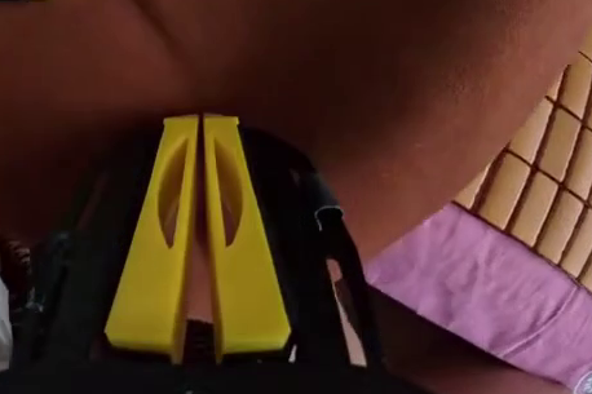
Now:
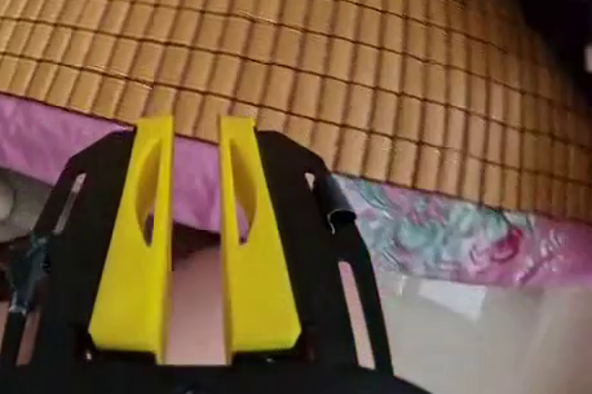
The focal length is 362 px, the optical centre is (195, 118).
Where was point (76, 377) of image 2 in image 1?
on the gripper
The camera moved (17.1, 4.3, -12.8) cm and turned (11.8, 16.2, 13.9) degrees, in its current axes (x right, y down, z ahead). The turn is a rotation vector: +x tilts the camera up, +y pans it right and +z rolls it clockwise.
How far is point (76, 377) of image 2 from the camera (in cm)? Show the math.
In image 1: it moves with the camera, so can't triangulate
Depth ≈ 4.7 cm
